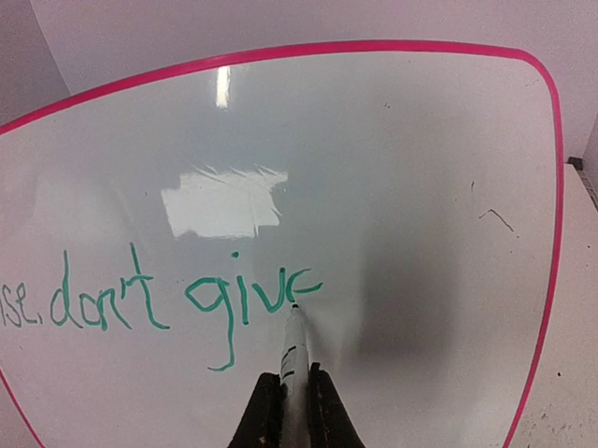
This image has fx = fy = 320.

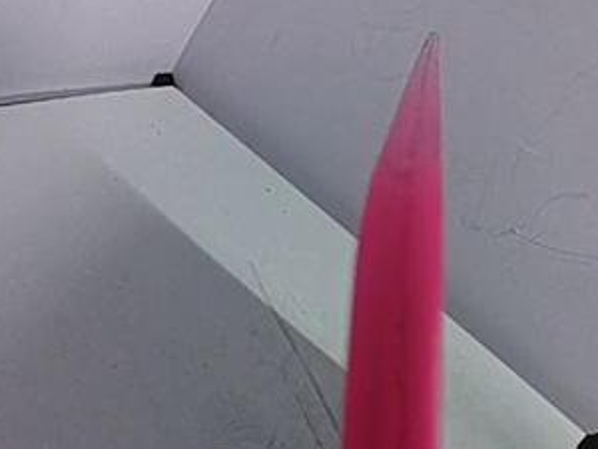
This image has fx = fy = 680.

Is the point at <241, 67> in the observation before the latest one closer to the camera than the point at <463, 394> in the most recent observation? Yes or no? Yes.
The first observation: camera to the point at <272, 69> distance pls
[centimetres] 12.5
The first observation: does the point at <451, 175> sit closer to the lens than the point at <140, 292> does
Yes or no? Yes.
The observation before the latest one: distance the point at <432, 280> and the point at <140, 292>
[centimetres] 14.3
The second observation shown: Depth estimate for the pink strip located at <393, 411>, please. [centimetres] 5.9
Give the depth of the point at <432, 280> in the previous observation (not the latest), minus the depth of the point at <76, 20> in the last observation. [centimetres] -50.8
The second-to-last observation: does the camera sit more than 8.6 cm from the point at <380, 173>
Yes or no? Yes.
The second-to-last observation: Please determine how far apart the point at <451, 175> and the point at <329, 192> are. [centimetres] 5.5
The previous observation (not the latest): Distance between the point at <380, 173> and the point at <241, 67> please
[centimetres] 7.5
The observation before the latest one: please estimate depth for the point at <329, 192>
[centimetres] 13.4
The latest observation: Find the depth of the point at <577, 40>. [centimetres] 62.1
